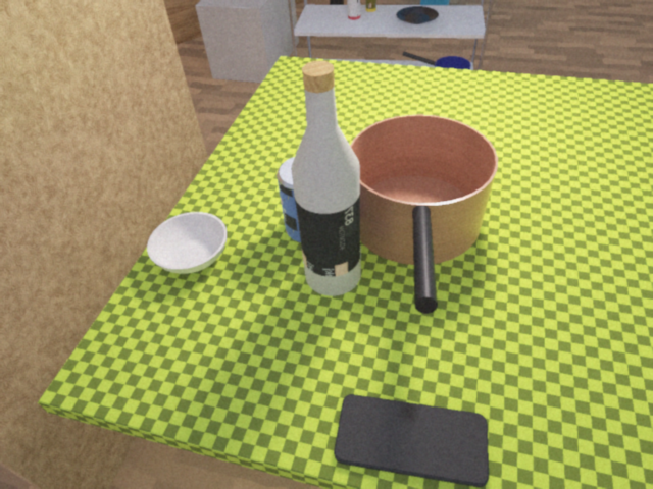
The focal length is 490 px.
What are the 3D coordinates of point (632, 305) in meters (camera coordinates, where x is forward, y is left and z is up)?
(0.618, -0.383, -0.076)

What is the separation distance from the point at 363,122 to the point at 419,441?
23.88 inches

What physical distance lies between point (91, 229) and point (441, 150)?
719mm

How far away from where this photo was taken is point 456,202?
1.968 ft

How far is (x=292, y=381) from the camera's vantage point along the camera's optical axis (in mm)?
572

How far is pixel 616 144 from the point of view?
0.842 metres

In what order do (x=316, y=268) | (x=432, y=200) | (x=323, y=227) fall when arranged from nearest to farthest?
(x=323, y=227), (x=316, y=268), (x=432, y=200)

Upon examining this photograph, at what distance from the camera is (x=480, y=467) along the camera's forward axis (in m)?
0.488

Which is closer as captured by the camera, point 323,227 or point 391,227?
point 323,227

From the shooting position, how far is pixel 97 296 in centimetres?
106.8

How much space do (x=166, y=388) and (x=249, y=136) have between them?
1.676ft

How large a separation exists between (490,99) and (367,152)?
14.45 inches

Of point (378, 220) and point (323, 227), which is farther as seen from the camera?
point (378, 220)

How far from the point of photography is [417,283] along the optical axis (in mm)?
486

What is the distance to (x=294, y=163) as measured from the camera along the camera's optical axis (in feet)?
1.753

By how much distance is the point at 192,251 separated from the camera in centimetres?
72.0

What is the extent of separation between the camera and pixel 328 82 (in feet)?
1.506

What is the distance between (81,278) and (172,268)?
1.521 feet

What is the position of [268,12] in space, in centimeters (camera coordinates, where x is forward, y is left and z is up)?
(239.8, 28.1, 113.0)

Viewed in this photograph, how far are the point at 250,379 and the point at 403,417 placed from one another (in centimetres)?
18.1

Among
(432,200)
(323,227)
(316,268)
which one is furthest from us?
(432,200)

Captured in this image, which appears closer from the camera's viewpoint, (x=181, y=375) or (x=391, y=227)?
(x=181, y=375)

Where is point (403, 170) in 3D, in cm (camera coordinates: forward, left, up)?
(80.2, -12.5, 12.0)
